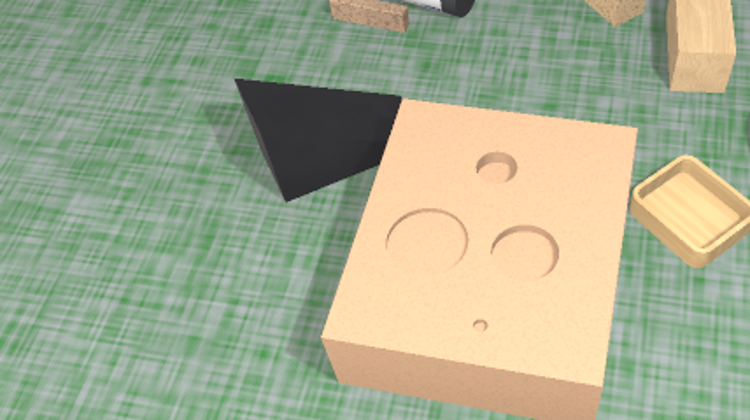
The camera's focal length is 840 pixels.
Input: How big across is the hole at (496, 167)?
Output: 3 cm
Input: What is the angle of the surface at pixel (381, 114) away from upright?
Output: 57 degrees
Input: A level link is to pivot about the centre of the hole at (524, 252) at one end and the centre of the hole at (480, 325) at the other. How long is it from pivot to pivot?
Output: 6 cm
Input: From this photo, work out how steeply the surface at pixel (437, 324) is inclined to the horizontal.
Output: 0 degrees
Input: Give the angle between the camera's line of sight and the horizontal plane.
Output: 52 degrees
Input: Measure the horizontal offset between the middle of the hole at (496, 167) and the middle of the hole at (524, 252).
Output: 7 cm
